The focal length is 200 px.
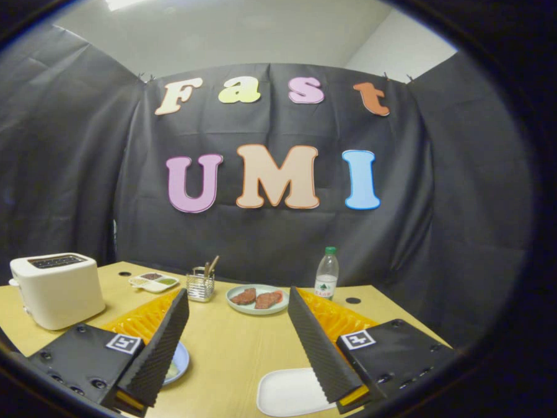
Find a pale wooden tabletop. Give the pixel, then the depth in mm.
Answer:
(230, 353), 309 mm

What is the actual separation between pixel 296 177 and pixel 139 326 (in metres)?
0.893

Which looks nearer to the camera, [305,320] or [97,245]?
[305,320]

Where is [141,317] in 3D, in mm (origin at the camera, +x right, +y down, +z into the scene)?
(-73, 71, 78)

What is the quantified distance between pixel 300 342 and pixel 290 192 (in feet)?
2.276

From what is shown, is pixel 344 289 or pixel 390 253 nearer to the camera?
pixel 344 289

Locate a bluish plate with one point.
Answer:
[177, 362]

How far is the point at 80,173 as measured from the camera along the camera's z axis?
0.588 metres

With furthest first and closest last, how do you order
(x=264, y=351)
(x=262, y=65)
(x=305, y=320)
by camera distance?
(x=262, y=65) → (x=264, y=351) → (x=305, y=320)

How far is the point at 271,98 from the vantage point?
0.958 meters

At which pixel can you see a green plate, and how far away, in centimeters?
[258,299], 57.9 centimeters

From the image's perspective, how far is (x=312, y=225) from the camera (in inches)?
35.37

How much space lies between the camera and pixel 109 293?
1.438 ft

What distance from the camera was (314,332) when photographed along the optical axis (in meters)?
0.088

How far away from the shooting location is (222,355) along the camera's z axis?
0.980 ft

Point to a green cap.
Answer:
[331,251]

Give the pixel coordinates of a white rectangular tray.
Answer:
(289, 392)

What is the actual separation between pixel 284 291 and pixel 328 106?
1031 mm

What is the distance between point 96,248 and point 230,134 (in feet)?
3.135

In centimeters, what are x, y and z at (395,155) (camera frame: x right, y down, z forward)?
(62.1, -31.2, 89.5)

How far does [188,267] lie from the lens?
88.2cm

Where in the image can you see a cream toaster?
(57, 288)

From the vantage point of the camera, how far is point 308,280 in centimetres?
87.4
